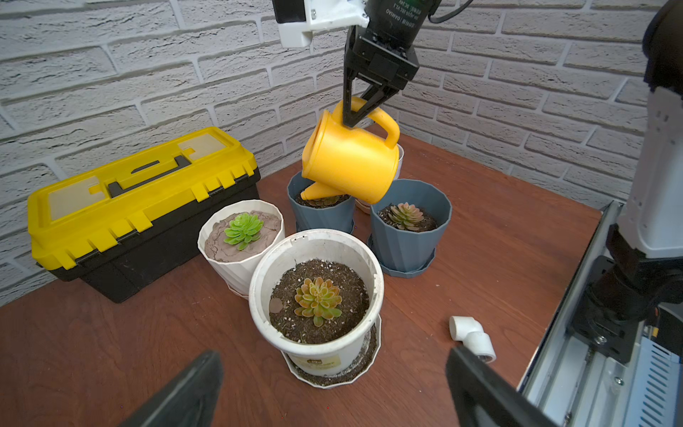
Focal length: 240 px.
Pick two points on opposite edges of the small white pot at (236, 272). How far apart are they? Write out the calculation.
Real span ≈ 14.3 cm
Edge pixels: (218, 272), (261, 200)
Span in pixels = sqrt((261 - 218)^2 + (272 - 200)^2) = 84 px
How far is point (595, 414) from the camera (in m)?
0.309
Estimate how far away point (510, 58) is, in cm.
60.0
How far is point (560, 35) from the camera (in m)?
0.520
